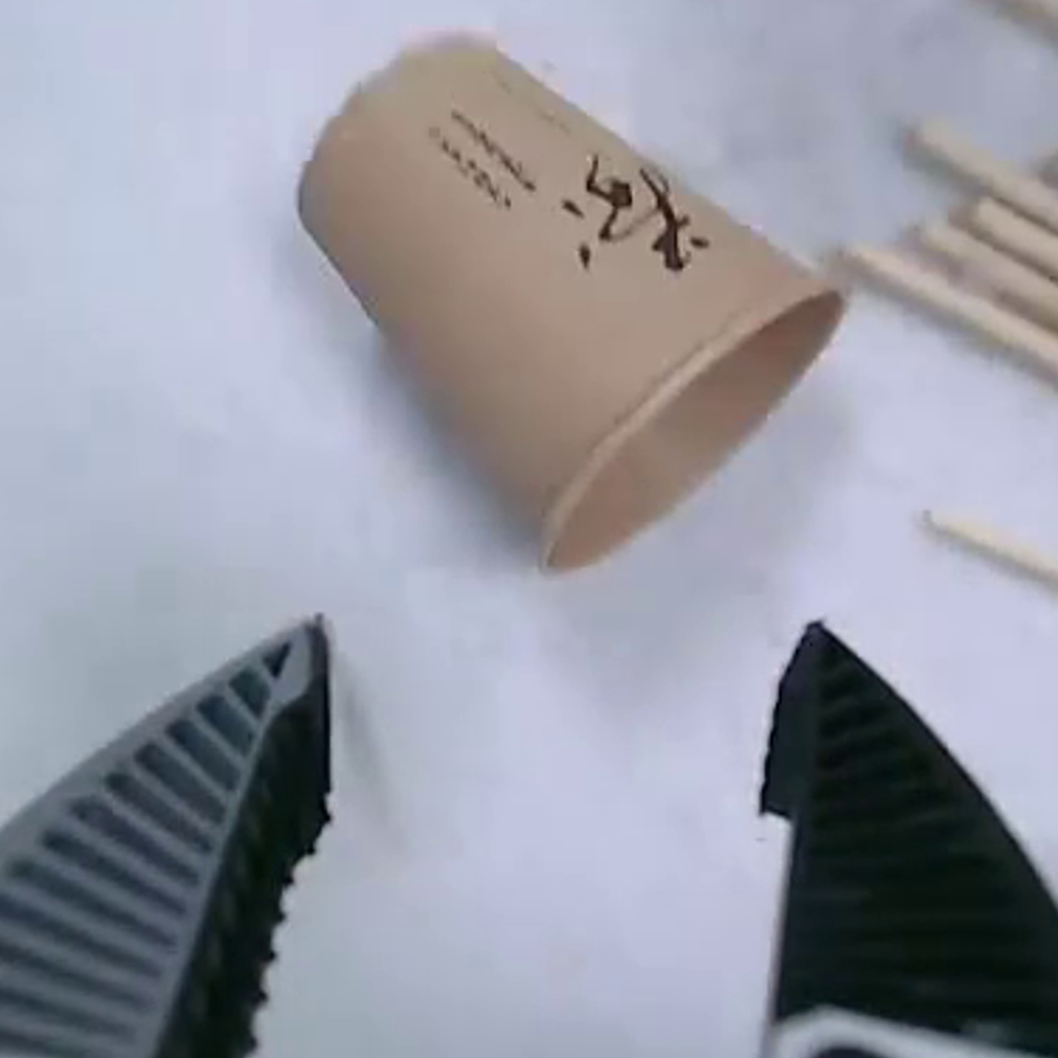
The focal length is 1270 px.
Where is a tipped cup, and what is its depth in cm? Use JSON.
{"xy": [562, 306], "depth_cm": 21.0}
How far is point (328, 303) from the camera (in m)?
0.301
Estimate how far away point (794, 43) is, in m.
0.250
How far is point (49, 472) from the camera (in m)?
0.345
